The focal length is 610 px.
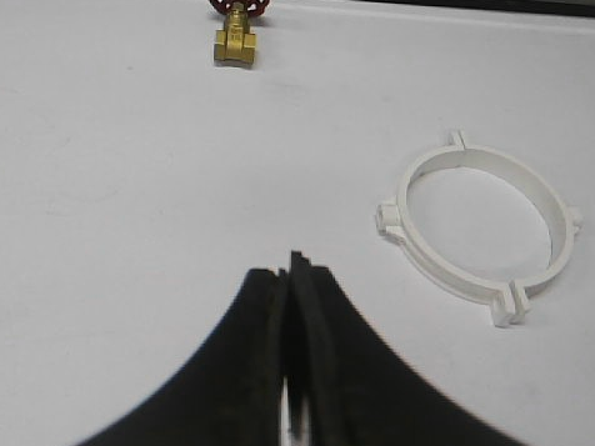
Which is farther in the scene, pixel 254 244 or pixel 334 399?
pixel 254 244

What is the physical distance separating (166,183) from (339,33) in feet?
0.76

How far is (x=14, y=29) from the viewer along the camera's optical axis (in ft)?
1.62

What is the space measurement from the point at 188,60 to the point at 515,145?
0.28 m

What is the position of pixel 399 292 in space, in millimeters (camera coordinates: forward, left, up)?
(406, -66, -45)

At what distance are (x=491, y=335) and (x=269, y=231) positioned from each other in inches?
6.15

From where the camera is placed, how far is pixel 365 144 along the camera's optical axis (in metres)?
0.48

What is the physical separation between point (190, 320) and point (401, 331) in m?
0.13

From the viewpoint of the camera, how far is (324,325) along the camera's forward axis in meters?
0.10

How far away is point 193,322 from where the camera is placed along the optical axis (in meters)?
0.37

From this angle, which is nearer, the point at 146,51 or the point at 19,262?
the point at 19,262

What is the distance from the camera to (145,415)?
72 mm

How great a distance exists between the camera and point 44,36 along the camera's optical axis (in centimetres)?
49.5

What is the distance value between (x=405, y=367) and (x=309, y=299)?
2.7 cm

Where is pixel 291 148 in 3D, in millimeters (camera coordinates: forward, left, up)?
(464, 4, 57)

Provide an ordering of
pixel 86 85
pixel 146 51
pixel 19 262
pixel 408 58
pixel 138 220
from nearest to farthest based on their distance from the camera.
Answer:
1. pixel 19 262
2. pixel 138 220
3. pixel 86 85
4. pixel 146 51
5. pixel 408 58

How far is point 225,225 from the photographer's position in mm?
416

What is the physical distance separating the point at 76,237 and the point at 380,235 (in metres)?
0.20

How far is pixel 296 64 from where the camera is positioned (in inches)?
20.41

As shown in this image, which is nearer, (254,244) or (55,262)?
(55,262)

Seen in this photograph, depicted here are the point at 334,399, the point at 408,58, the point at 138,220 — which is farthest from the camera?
the point at 408,58

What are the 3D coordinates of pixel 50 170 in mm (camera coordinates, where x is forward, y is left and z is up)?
(421, 171, 36)

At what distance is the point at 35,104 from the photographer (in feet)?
1.49
